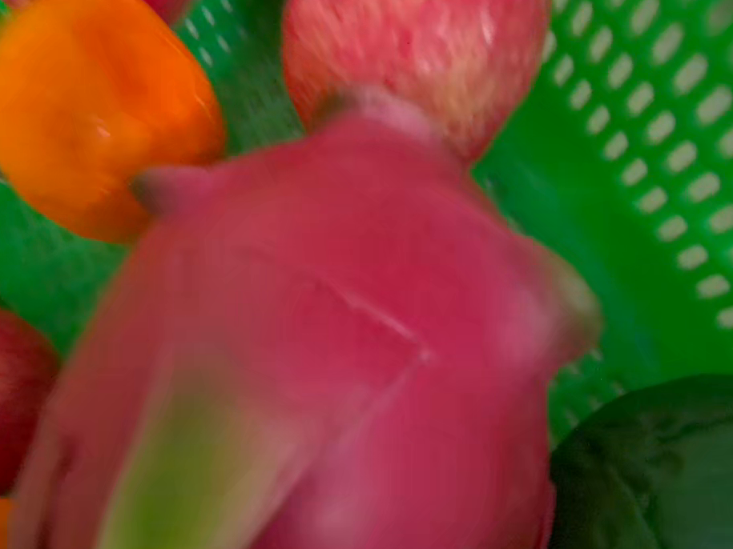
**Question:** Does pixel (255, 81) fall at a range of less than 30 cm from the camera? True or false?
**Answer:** True

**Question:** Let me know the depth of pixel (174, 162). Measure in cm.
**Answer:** Roughly 12.8 cm

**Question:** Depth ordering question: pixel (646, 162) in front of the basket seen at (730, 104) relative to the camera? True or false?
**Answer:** False

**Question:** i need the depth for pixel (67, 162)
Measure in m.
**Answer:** Roughly 0.115 m

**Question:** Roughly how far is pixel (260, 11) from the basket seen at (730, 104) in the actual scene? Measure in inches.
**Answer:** Roughly 4.9 in

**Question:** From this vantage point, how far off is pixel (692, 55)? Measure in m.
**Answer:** Roughly 0.118 m

